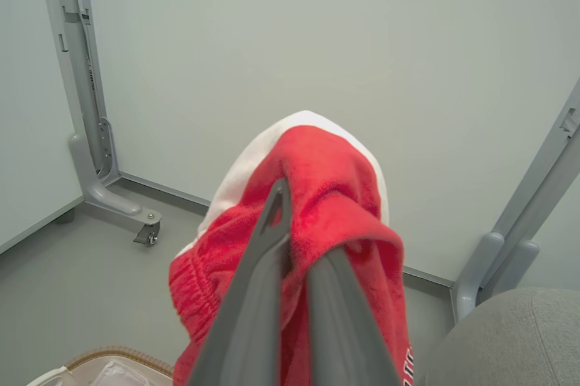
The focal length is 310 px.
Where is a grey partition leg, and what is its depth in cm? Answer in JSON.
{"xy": [465, 289], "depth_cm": 65.4}
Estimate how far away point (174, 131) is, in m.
0.76
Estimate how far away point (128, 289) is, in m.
0.66
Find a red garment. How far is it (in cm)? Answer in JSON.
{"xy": [309, 155], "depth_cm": 11.3}
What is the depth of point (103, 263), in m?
0.70
